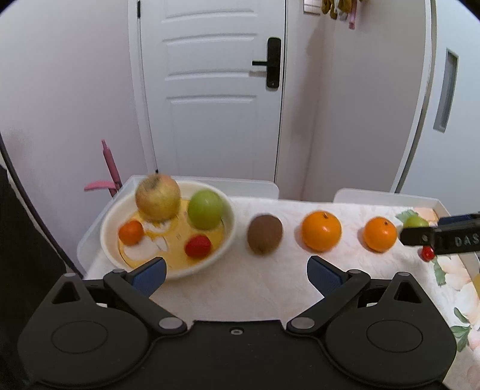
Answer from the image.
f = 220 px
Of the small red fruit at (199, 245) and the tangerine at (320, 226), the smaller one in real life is the small red fruit.
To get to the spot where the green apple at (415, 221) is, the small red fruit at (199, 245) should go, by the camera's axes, 35.4 cm to the right, 2.5 cm up and 1.2 cm forward.
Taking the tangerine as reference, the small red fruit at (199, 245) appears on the left side in the photo.
